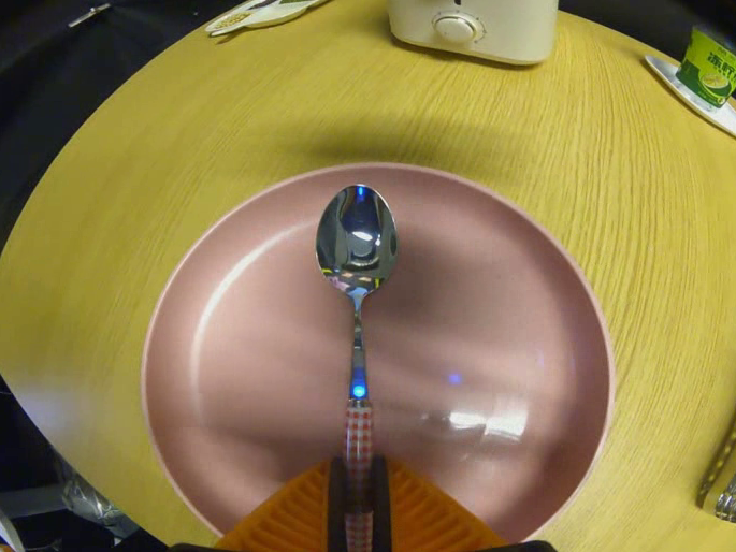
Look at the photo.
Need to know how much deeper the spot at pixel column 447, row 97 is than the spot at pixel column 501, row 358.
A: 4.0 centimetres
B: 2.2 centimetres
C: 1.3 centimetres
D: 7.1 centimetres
D

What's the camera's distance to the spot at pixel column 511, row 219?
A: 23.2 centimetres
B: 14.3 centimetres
B

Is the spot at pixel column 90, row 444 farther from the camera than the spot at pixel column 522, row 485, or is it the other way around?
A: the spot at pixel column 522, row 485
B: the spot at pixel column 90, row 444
B

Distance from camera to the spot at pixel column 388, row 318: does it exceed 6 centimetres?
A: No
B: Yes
B

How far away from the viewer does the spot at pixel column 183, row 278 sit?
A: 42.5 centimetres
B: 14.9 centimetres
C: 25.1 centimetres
B

